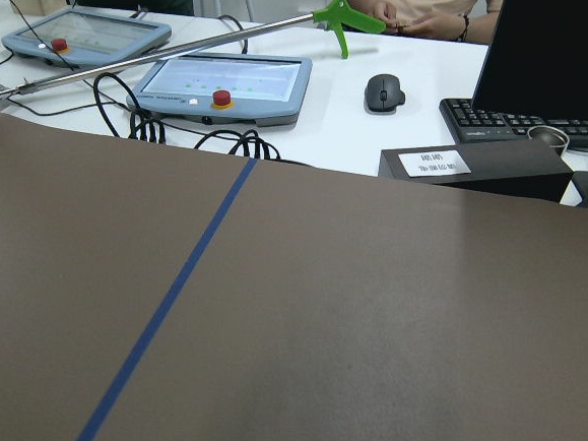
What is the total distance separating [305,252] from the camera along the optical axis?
434mm

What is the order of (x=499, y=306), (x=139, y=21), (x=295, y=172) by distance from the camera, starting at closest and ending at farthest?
(x=499, y=306)
(x=295, y=172)
(x=139, y=21)

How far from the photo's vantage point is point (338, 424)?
317mm

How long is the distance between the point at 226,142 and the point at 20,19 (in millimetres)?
778

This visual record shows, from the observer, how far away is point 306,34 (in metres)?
1.096

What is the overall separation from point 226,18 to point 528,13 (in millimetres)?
851

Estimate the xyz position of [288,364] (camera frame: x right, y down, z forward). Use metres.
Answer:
(-0.004, 0.107, 0.350)

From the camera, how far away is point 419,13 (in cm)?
129.5

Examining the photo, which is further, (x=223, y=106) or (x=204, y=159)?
(x=223, y=106)

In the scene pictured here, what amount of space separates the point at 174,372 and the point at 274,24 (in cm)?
77.7

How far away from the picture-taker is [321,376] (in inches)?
13.50

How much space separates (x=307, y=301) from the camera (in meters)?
0.393

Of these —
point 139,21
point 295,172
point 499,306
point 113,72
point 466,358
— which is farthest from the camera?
point 139,21

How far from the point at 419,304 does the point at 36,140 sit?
481mm

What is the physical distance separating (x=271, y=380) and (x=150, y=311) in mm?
118

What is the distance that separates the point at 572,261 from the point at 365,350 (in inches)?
8.69

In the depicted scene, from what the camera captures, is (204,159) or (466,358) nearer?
(466,358)

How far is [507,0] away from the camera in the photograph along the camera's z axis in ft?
1.556

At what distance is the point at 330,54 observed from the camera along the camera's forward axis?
1.007 m

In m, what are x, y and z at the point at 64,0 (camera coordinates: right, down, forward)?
(-0.589, -0.565, 1.204)

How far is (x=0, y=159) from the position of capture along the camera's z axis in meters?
0.543

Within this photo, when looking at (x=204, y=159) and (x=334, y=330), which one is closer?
(x=334, y=330)

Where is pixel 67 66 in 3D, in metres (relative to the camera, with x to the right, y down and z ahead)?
(-0.443, -0.301, 0.921)
